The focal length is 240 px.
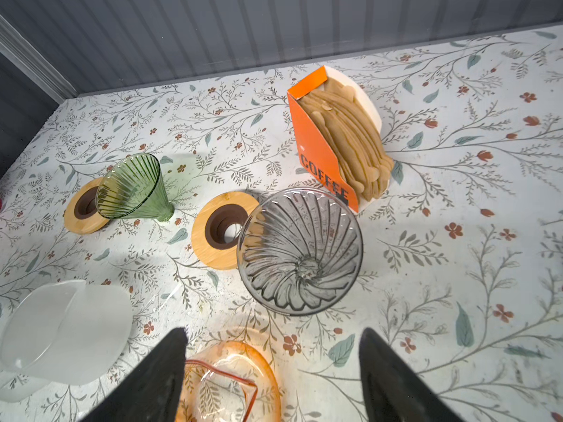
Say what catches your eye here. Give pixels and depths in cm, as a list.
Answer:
- table (476, 190): 27.7 cm
- grey dripper (299, 251): 26.6 cm

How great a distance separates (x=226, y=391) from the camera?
241mm

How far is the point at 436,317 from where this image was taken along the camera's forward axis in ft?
0.763

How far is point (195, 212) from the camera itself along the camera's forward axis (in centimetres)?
35.8

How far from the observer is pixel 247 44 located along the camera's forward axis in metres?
0.496

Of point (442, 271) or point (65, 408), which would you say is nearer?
point (442, 271)

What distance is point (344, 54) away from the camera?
48.0 centimetres

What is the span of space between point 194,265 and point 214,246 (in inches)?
1.99

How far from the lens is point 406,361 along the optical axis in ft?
0.728

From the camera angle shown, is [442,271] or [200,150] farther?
[200,150]

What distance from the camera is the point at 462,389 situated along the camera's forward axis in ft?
0.676

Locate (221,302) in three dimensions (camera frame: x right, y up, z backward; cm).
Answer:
(-7.4, -10.3, -28.7)

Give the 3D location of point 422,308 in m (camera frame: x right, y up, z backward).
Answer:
(0.136, -0.089, -0.238)

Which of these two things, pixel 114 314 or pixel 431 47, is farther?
pixel 431 47

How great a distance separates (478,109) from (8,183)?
91.3 centimetres

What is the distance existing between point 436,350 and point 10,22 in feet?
3.301

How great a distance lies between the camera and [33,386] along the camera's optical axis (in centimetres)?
28.6

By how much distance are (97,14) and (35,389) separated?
64.4 centimetres
